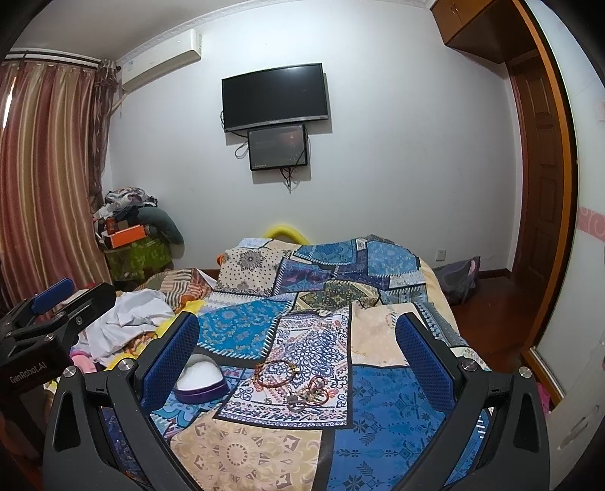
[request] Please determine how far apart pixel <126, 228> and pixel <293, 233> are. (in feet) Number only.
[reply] 4.1
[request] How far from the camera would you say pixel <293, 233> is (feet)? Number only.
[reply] 5.5
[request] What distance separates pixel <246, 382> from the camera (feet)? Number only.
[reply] 1.0
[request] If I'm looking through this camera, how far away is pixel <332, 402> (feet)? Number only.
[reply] 0.9
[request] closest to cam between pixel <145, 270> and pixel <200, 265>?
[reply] pixel <145, 270>
